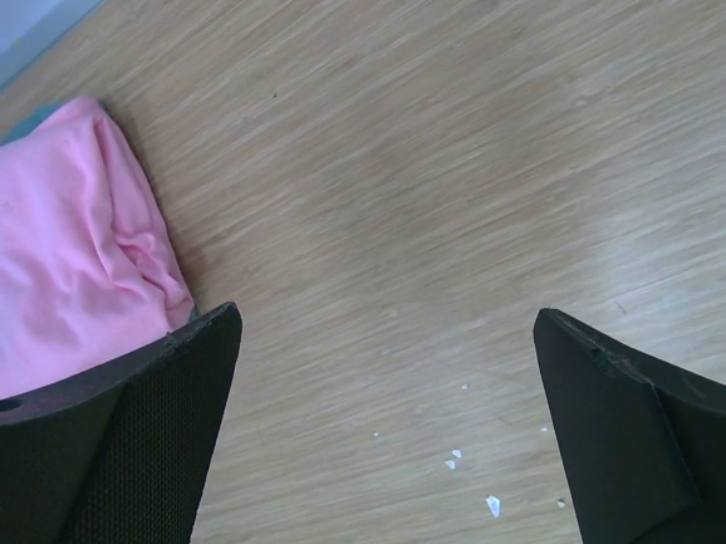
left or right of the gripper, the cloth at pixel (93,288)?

left

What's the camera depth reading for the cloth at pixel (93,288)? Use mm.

344 mm

